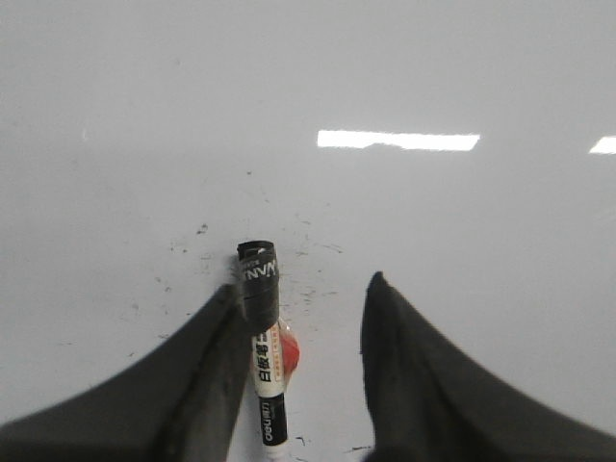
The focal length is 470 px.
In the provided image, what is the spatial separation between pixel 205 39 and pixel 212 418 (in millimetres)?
197

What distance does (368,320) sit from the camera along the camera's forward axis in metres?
0.119

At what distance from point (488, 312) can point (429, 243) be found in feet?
0.189

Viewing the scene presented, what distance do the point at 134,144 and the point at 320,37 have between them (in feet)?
0.361

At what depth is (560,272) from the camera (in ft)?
0.922

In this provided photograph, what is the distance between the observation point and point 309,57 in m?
0.241

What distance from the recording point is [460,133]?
0.257 meters

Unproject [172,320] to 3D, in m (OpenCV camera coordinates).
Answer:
(-0.075, 0.061, 0.261)

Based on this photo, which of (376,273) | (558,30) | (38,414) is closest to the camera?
(38,414)

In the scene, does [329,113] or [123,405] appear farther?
[329,113]

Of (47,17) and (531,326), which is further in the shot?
(531,326)

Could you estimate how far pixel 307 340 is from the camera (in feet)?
0.907

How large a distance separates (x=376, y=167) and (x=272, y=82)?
0.071 meters

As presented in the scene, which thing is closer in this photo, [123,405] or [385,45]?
[123,405]

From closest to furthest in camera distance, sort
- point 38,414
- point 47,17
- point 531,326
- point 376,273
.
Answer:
point 38,414
point 376,273
point 47,17
point 531,326

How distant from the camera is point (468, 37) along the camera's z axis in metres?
0.247

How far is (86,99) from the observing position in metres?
0.237

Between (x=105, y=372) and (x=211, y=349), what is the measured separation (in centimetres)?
20.7

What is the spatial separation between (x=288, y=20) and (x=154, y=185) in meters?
0.108

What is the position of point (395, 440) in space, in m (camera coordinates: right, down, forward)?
(0.017, 0.047, 0.096)

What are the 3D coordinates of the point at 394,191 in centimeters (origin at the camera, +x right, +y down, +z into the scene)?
(4.7, -1.0, 26.0)

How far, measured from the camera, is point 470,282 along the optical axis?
0.908ft

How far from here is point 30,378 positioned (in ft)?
0.849
